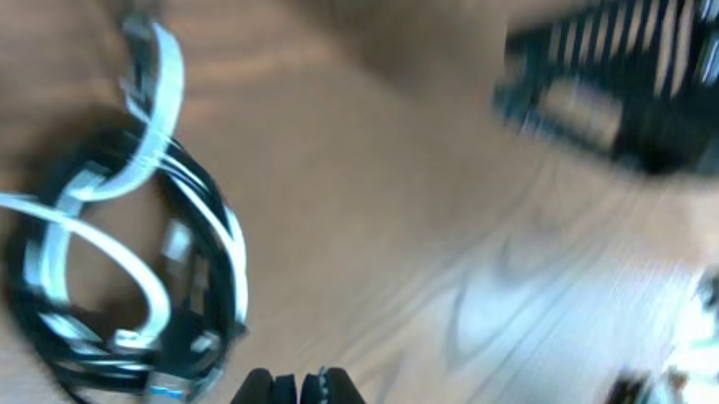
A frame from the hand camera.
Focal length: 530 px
Quick one: the spot at pixel (x=30, y=307) nearer the lens than the spot at pixel (x=579, y=328)? -> yes
The spot at pixel (x=481, y=223) is how far from the spot at pixel (x=52, y=303) in inches? -> approx. 12.5 inches
Estimate the real-world distance between the spot at pixel (x=651, y=347) and the spot at pixel (x=710, y=131). [inches] -> approx. 21.4 inches
